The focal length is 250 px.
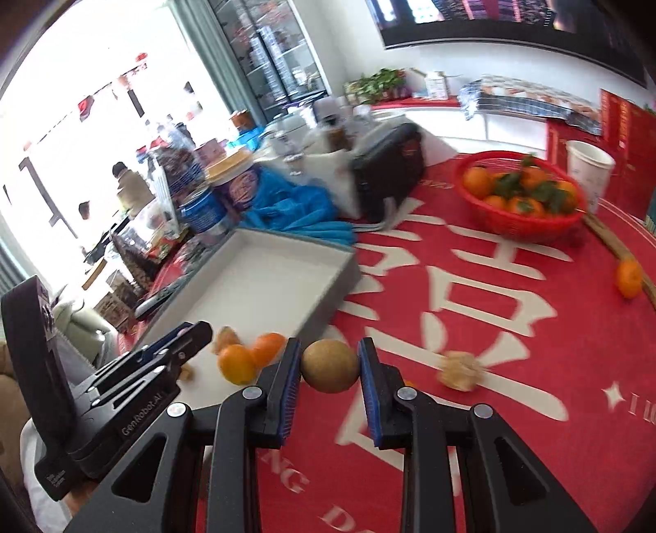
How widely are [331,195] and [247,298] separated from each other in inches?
6.50

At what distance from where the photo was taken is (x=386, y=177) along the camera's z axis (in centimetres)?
26.8

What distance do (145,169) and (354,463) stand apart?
24.71 inches

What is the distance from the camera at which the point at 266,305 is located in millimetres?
273

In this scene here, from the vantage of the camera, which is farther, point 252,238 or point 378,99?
point 378,99

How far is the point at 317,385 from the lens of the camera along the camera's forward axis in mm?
107

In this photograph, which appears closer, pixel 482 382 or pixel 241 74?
pixel 482 382

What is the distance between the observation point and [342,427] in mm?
165

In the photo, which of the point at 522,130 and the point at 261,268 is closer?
the point at 261,268

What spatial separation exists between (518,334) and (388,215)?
186 millimetres

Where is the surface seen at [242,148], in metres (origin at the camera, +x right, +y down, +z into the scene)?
(-0.127, -0.190, 0.313)

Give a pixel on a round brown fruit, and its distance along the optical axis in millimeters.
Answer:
(330, 365), 105 millimeters

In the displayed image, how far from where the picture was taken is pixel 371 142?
28.0 centimetres

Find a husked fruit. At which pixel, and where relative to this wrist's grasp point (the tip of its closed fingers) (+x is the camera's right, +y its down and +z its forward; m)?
[459,369], offset (0.082, 0.021, 0.012)

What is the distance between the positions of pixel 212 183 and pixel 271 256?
0.14 meters

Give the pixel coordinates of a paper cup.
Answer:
(588, 171)

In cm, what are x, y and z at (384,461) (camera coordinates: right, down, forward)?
(3.7, 12.4, 13.8)

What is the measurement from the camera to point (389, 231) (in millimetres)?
294

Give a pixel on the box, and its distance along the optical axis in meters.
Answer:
[262,282], 0.300 meters

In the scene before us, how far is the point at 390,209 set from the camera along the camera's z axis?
10.62 inches

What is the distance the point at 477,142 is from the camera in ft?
3.93
